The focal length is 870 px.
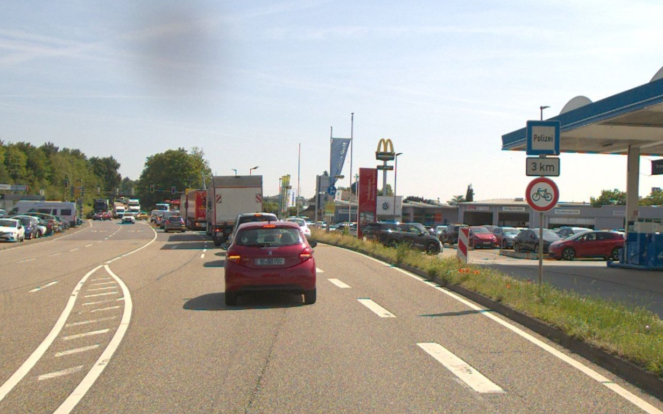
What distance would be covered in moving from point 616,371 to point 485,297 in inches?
281

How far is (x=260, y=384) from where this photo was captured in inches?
319

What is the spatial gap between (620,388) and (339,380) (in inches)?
100

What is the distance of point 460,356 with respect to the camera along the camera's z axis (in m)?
9.56

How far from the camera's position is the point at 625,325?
411 inches

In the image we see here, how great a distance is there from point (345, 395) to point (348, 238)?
38.7 metres

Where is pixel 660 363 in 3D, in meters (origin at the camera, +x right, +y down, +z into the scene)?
(2.93, 1.33, 7.73)

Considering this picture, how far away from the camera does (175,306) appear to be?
15833 millimetres

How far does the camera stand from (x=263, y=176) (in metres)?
46.6

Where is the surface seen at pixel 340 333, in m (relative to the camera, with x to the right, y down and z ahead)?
(0.12, 1.61, 11.60)

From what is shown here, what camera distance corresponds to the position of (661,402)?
23.5 ft

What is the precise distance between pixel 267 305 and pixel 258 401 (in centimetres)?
833

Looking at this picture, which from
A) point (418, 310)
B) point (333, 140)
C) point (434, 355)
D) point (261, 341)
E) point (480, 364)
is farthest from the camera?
point (333, 140)

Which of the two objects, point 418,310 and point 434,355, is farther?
point 418,310

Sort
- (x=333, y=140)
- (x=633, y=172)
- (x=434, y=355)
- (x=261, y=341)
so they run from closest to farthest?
1. (x=434, y=355)
2. (x=261, y=341)
3. (x=633, y=172)
4. (x=333, y=140)

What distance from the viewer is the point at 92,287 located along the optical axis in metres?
20.6

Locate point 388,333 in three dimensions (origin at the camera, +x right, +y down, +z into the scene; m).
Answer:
(0.75, 1.60, 11.47)

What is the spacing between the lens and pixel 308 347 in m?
10.4

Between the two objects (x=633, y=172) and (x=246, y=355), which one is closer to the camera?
(x=246, y=355)

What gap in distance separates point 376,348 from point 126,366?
2.89 m

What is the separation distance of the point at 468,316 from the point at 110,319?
18.6ft

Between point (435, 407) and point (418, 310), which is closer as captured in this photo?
point (435, 407)

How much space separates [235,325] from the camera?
41.5ft
